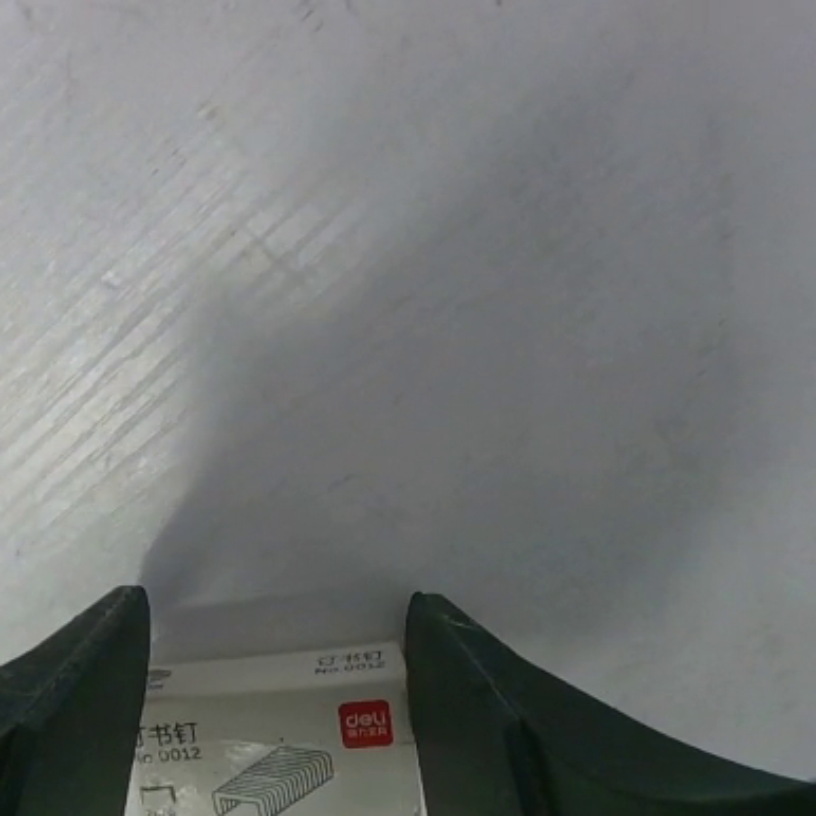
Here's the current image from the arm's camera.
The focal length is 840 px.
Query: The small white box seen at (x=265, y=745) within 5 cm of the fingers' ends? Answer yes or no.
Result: yes
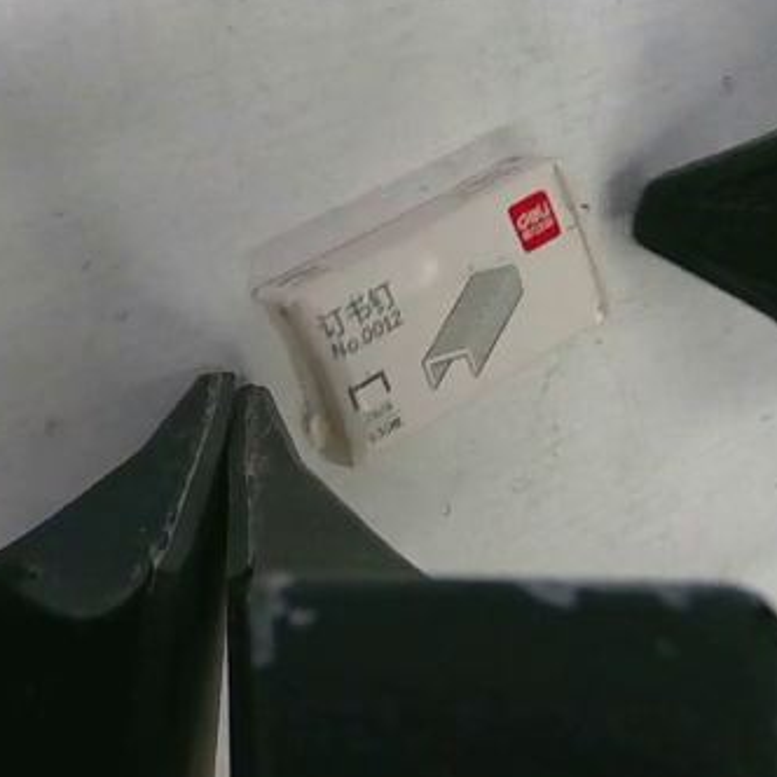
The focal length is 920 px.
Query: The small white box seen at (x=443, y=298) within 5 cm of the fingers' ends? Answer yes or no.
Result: yes
